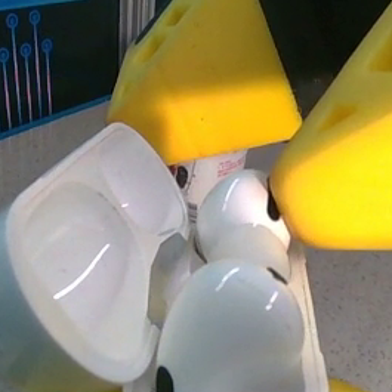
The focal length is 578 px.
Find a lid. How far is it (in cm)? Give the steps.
Location: (64, 275)
Endpoints: (22, 192), (149, 356)
Span in pixels = √((149 − 22)² + (356 − 192)²) = 207 px
True span ≈ 2.2 cm
Depth = focal length × true span ÷ span in pixels = 578 × 2.2 ÷ 207 = 6.1 cm
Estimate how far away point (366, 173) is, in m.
0.081
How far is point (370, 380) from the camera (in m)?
0.390
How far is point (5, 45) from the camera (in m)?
0.703
